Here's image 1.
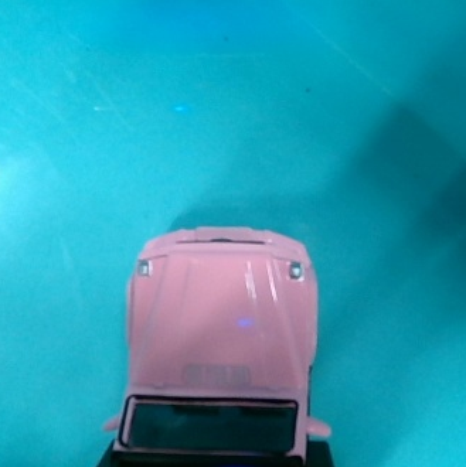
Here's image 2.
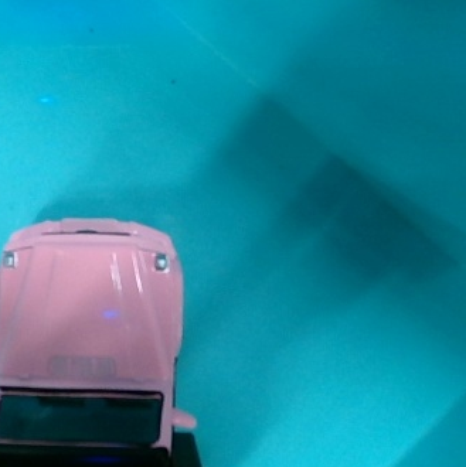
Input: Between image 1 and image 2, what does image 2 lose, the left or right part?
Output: left
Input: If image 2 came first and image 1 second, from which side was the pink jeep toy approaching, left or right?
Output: left
